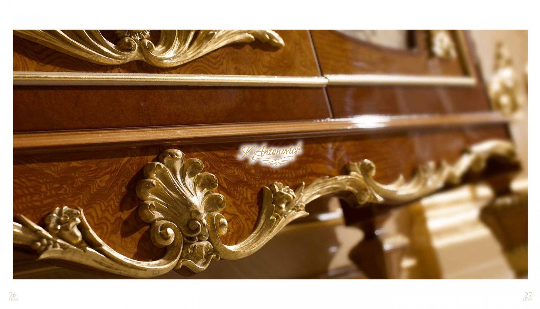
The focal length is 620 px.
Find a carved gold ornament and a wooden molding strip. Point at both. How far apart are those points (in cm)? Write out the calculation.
Carved gold ornament: at (202, 208), depth ≈ 102.8 cm
Wooden molding strip: at (239, 130), depth ≈ 107.3 cm
Gap in the image plane ≈ 14.5 cm
Depth gap = 107.3 - 102.8 = 4.5 cm
Straight-line distance = √(gap in the image plane² + depth gap²) = √(14.5² + 4.5²) = 15.2 cm
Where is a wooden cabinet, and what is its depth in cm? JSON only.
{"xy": [210, 128], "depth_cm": 105.3}
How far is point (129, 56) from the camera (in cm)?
101.9
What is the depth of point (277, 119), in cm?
113.5
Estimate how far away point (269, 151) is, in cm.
111.1
